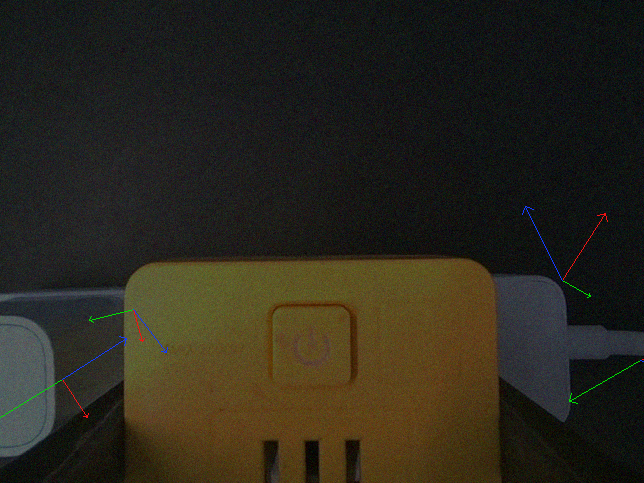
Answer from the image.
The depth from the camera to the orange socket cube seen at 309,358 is 2.9 inches.
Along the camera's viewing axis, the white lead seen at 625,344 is 5.8 inches out.
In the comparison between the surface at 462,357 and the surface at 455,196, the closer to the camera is the surface at 462,357.
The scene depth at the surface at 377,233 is 6.2 inches.
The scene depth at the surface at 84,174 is 6.1 inches.
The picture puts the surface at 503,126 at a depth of 6.3 inches.
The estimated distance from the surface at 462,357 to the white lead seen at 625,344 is 4.1 inches.
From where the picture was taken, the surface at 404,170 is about 6.2 inches away.
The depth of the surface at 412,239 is 6.2 inches.
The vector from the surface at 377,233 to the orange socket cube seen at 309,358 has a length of 3.5 inches.
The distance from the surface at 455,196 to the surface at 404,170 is 0.8 inches.
